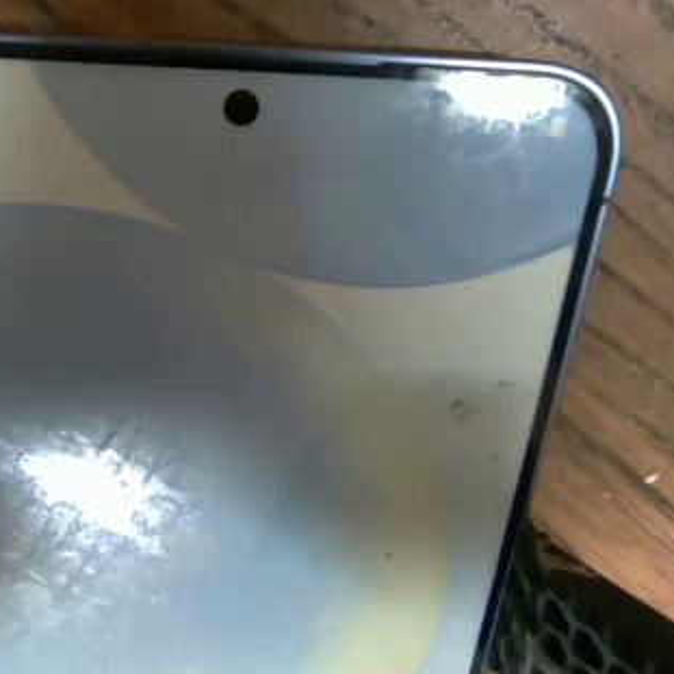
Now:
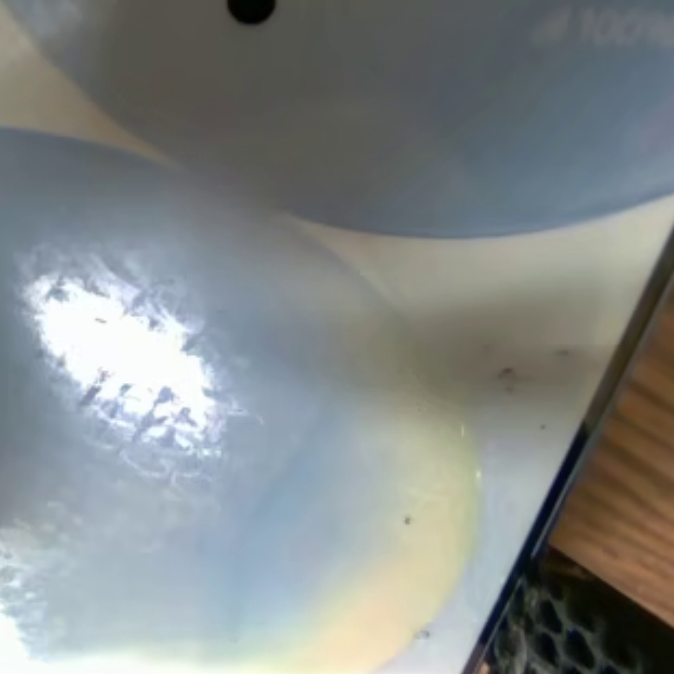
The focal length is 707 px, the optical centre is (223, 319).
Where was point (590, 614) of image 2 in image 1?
on the gripper
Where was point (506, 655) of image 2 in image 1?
on the gripper
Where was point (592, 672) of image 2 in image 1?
on the gripper
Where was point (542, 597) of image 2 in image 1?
on the gripper
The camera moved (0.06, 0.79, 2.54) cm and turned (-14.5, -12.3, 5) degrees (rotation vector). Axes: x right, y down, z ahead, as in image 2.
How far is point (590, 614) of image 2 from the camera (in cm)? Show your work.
In image 1: it moves with the camera, so can't triangulate
Depth ~ 7.3 cm
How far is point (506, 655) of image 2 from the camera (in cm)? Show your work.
In image 1: it moves with the camera, so can't triangulate
Depth ~ 9.2 cm
